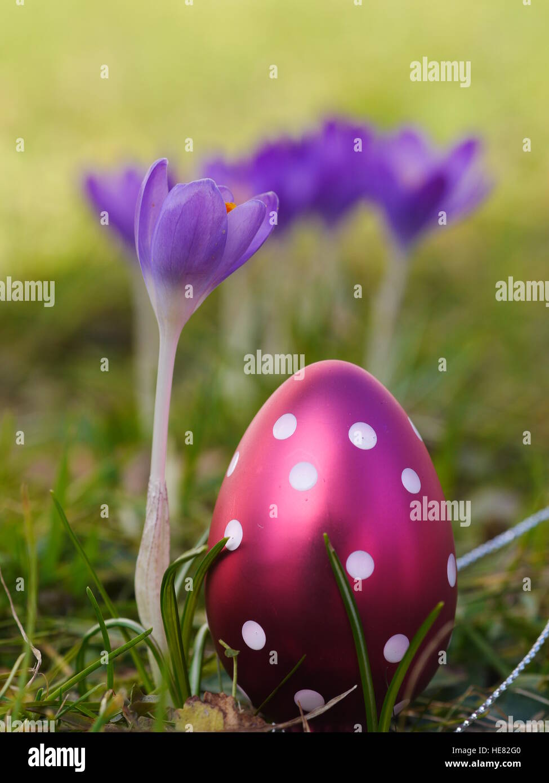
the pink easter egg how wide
approximately 4.3 centimeters
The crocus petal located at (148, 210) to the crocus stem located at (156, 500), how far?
approximately 5.1 centimeters
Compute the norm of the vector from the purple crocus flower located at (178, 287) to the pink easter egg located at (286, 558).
approximately 5.0 centimeters
